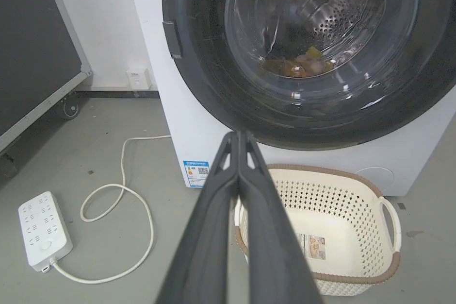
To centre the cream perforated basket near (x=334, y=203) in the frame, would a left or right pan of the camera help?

right

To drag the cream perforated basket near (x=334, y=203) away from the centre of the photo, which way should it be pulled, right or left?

right

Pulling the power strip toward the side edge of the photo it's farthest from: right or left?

right

